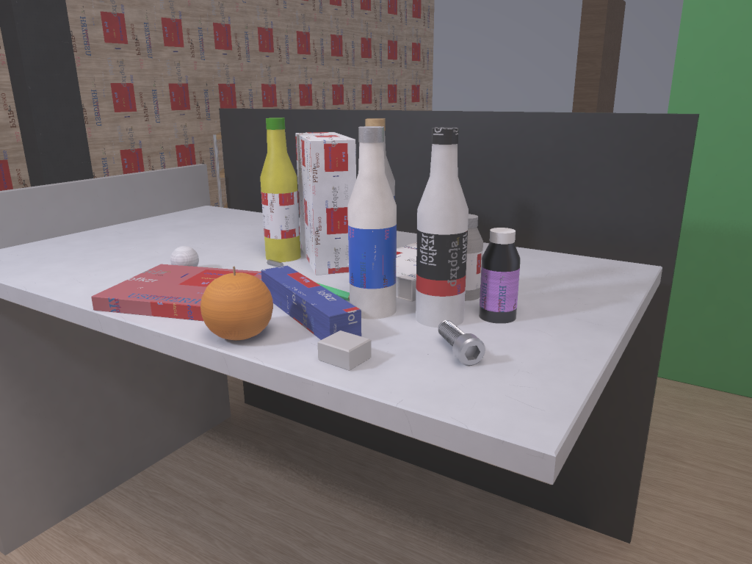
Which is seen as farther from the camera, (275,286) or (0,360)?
(0,360)

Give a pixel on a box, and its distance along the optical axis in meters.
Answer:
(162,291), 0.772 meters

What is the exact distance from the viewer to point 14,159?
2.924 m

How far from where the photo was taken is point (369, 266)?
70.7 centimetres

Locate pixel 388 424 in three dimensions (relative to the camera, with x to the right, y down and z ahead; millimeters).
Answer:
(12, 133, 540)

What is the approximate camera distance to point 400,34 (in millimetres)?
5127

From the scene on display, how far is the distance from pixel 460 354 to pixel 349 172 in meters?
0.384

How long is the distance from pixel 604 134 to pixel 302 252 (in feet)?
1.852

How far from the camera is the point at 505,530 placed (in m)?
1.229

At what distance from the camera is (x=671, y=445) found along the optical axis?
1.518 metres

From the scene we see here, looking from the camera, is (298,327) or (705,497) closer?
(298,327)

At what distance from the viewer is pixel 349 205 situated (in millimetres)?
702

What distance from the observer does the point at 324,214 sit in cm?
87.8

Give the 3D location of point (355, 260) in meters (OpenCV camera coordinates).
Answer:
(-0.025, -0.027, 0.713)

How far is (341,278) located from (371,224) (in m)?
0.211

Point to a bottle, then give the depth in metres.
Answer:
(372, 231), 0.694 metres

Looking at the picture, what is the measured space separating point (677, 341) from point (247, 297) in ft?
5.265

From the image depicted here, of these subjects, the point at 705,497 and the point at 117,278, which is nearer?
the point at 117,278

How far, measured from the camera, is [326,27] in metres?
4.419
